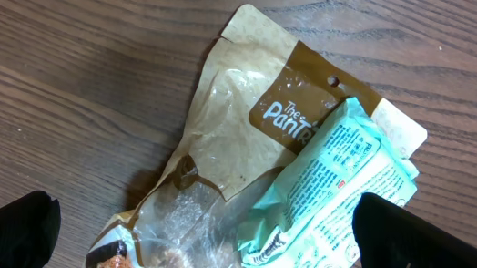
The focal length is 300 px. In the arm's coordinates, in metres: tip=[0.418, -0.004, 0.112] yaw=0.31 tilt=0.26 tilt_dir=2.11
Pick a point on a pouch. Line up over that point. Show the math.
Pouch: at (240, 132)
Where the gripper would land: (202, 129)
Offset right in the image ≈ 0.023 m
Offset up in the image ≈ -0.002 m
Image right, in the arm's axes = (cos(yaw), sin(yaw)) = (cos(0.31), sin(0.31)) = (0.952, 0.305)
Image up, in the arm's axes = (-sin(yaw), cos(yaw)) = (-0.305, 0.952)
Move = offset right * image right + offset up * image up = 0.023 * (0.952, 0.305) + (-0.002) * (-0.305, 0.952) = (0.023, 0.005) m
Goal = tip + move = (0.418, -0.004) + (0.023, 0.005) = (0.441, 0.001) m
Distance to move = sqrt(0.023^2 + 0.005^2) = 0.024 m
Lined up before the move (within 0.02 m)? 0.024 >= 0.02, so no
